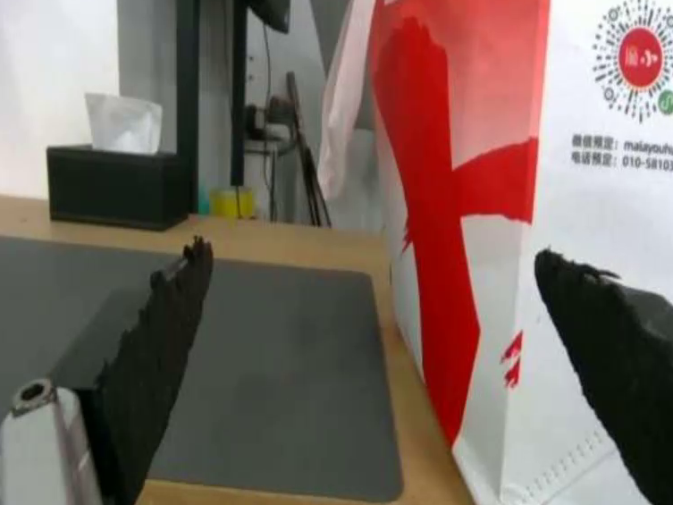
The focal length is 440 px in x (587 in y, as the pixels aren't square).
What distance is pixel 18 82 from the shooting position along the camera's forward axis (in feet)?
2.83

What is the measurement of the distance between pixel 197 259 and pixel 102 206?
2.368 ft

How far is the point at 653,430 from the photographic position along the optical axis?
8.4cm

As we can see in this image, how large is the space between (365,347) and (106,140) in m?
0.59

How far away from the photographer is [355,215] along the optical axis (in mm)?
3141

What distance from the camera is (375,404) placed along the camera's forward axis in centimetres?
34.5

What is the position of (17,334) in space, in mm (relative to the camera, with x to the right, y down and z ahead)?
(-289, 56, 386)

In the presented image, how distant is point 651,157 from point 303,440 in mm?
238

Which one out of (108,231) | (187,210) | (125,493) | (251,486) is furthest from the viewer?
(187,210)

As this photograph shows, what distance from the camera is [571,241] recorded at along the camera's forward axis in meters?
0.21

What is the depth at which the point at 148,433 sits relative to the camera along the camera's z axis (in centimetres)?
8.6

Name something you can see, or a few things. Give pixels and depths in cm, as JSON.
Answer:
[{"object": "bag", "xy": [624, 210], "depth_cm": 20.7}, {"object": "mat", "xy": [265, 364], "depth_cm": 38.2}]

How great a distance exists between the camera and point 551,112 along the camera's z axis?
20.7 cm

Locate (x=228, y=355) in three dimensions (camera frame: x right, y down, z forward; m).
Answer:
(-0.098, 0.070, 0.388)

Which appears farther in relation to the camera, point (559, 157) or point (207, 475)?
point (207, 475)

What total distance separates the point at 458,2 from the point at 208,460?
253 millimetres

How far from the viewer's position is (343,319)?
482mm

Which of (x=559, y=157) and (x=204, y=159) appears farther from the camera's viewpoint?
(x=204, y=159)
